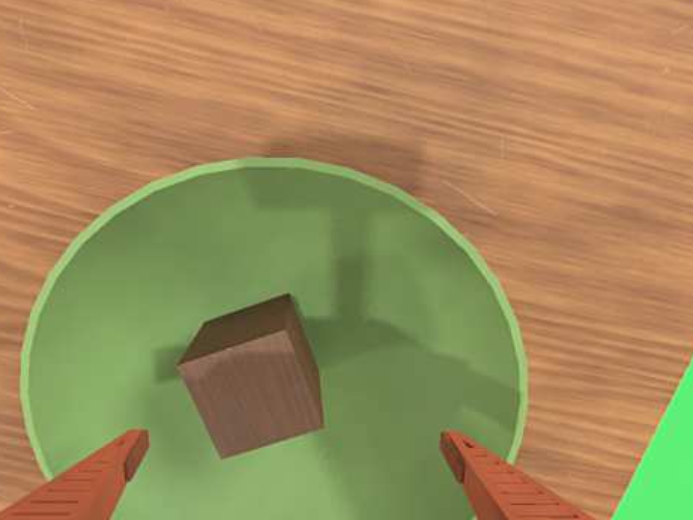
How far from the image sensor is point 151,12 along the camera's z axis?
0.507 ft

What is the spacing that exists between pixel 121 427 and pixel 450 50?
0.225 metres

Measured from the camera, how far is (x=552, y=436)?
0.740ft

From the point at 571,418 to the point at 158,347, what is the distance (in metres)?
0.218

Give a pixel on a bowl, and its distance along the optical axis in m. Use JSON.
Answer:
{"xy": [361, 317], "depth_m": 0.192}

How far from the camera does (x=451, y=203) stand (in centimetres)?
18.9

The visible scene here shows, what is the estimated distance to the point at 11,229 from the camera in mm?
166

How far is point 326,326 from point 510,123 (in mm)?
124

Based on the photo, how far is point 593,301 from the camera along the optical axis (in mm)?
209

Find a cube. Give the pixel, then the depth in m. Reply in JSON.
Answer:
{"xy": [253, 377], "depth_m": 0.145}

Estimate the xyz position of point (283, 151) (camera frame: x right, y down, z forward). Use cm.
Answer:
(-3.0, -5.0, 17.4)

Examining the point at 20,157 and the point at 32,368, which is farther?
the point at 20,157

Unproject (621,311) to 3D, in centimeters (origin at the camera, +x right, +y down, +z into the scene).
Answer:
(13.3, 2.6, 21.3)

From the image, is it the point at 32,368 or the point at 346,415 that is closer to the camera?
the point at 32,368

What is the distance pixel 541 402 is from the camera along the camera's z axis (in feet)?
0.721

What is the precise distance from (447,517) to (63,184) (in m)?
0.227

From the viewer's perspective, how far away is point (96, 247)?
5.16 inches

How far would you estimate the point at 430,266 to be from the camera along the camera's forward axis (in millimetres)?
163
